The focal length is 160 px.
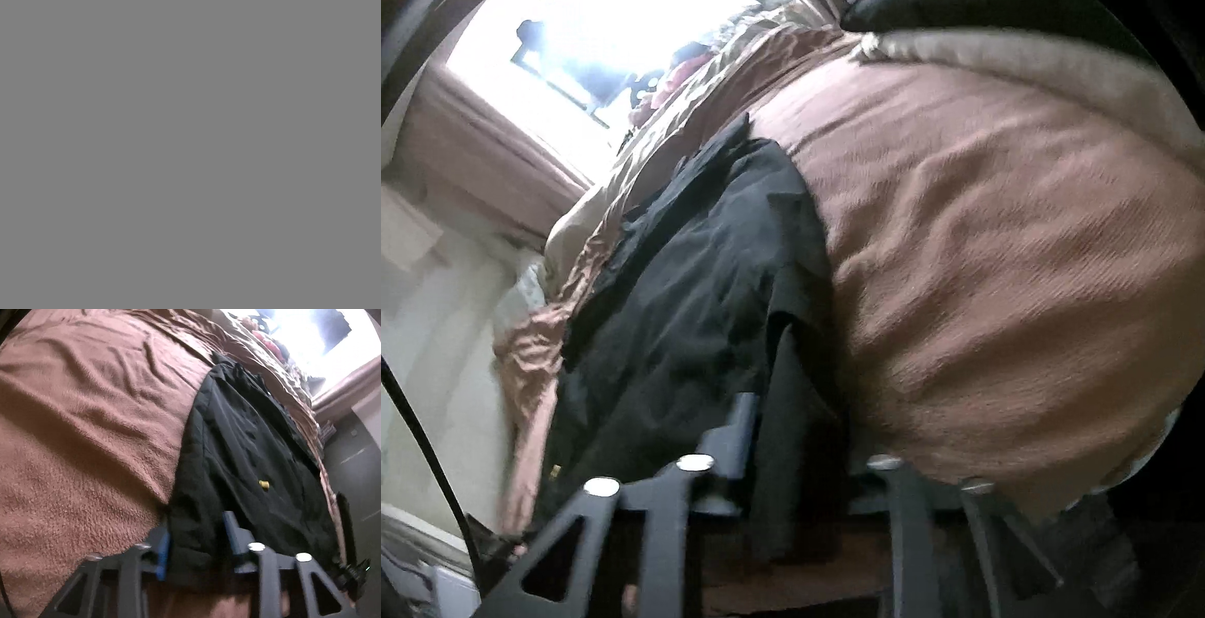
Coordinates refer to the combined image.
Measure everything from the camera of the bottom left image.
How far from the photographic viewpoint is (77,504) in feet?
0.250

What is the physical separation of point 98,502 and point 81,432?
0.168 ft

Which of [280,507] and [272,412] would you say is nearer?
[280,507]

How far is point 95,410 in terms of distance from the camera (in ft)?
0.368

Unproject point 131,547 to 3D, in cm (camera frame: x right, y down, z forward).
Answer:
(-3.1, 4.3, 7.1)

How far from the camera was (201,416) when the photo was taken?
7.27 inches

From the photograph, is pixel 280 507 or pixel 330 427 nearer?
pixel 280 507

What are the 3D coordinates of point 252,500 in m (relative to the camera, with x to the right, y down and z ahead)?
(0.060, 0.035, 0.148)

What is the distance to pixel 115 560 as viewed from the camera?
0.063 m

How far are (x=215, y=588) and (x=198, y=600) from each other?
0.017 meters

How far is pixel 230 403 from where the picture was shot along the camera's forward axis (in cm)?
26.3

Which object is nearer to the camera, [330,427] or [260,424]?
[260,424]

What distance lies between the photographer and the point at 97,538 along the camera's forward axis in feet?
0.246

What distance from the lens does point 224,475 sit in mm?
141

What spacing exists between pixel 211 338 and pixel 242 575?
81.2 centimetres

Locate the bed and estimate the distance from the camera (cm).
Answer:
(77, 422), 9.6 cm

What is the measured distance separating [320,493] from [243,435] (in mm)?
348

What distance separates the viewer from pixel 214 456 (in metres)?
0.153
